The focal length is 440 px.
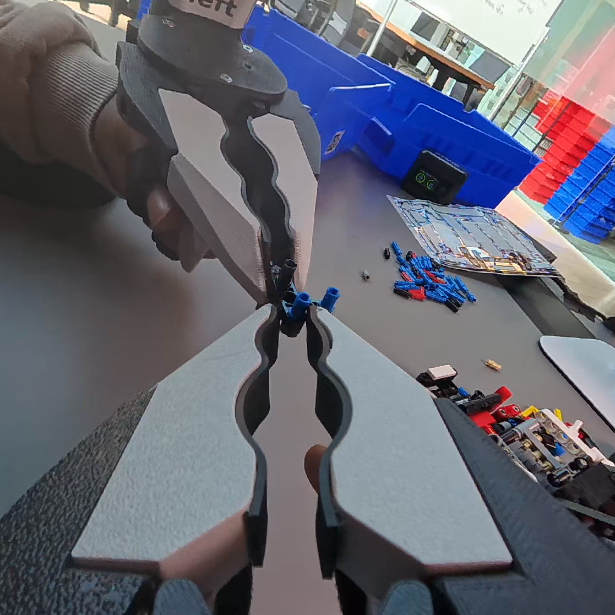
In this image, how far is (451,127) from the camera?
661 millimetres

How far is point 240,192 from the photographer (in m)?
0.172

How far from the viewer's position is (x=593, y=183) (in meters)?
4.593

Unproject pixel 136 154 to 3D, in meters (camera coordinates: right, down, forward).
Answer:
(-0.092, -0.080, 0.246)

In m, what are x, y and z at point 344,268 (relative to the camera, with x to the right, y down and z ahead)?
(0.032, -0.032, 0.403)

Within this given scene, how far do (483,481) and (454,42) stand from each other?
13.678 feet

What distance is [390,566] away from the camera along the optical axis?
6.4 cm

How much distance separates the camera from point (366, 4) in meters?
4.079

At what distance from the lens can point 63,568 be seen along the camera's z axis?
0.058 meters

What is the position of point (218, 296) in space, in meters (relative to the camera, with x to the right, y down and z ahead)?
(-0.060, -0.006, 0.296)

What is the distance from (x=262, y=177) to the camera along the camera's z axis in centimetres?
20.5

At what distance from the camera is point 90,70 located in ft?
0.892

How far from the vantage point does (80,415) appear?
189 mm
